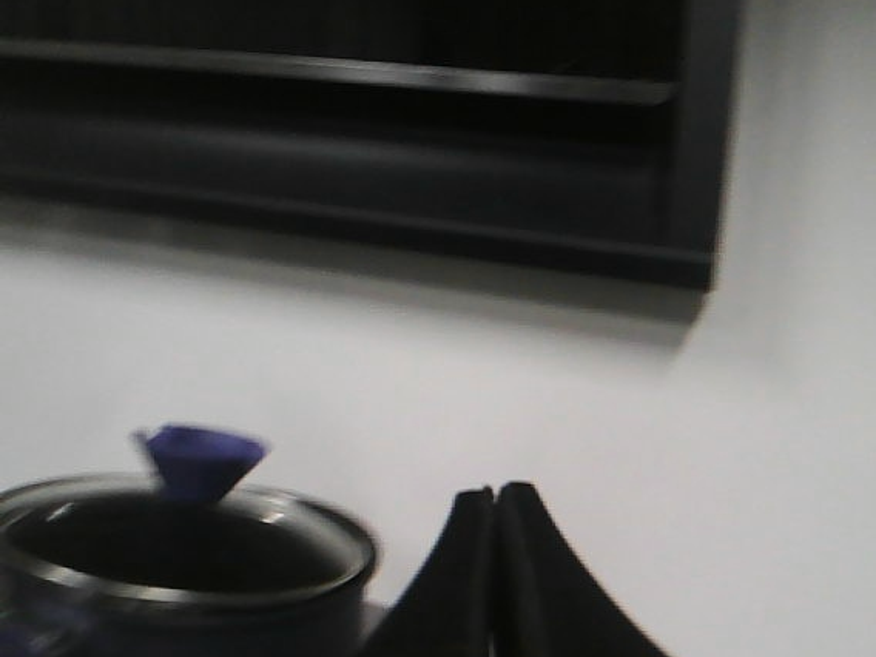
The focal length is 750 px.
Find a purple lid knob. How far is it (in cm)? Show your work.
Pixel: (201, 461)
Edges: (194, 501), (202, 429)
Size in pixels = √((202 - 194)² + (501 - 429)²) = 72 px
Actual size ≈ 3.7 cm
Distance from the camera = focal length · actual size / size in pixels = 750 · 3.7 / 72 = 38.5 cm
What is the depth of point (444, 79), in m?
0.533
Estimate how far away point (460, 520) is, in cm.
9.9
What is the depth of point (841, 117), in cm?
54.3
